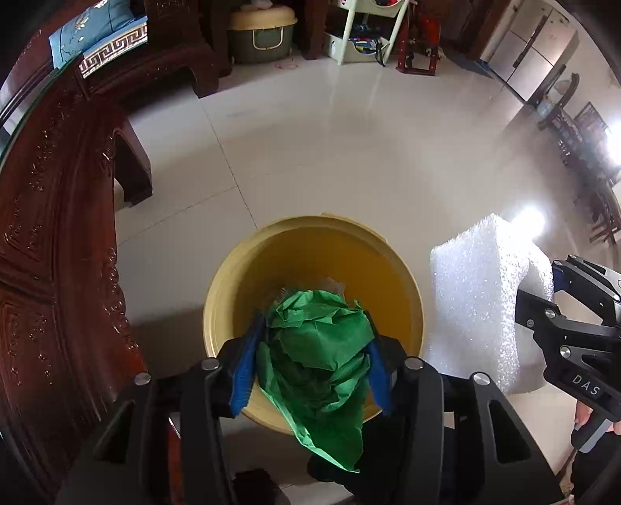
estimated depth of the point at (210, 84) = 71.6 cm
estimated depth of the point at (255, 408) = 23.5 cm
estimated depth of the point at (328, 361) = 9.3 cm
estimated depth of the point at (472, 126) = 94.6 cm
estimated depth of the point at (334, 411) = 8.6 cm
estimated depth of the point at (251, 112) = 74.2 cm
